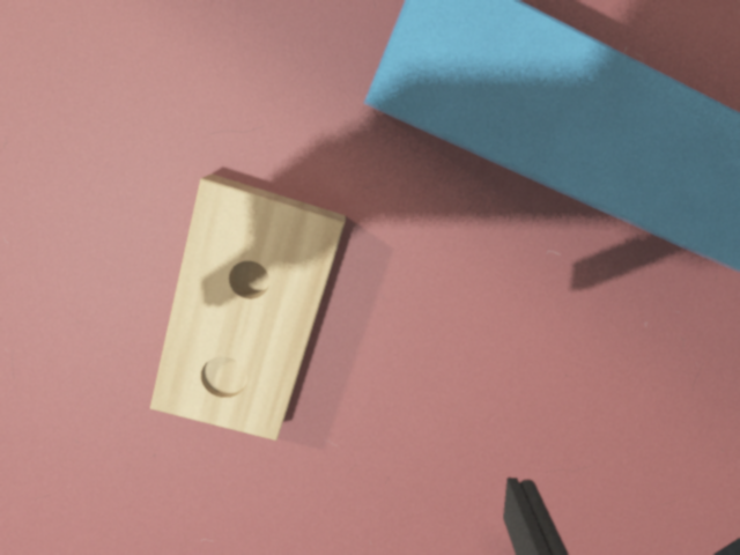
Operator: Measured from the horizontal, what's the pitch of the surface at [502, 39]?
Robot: 0°.
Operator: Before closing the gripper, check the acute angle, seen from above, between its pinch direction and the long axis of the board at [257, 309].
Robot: 73°.
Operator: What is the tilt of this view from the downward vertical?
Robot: 18°.
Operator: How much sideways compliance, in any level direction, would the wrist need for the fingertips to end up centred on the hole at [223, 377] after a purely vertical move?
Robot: 3.1 cm.
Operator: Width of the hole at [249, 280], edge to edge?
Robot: 1.4 cm.
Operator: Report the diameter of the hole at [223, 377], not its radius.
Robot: 1.7 cm.
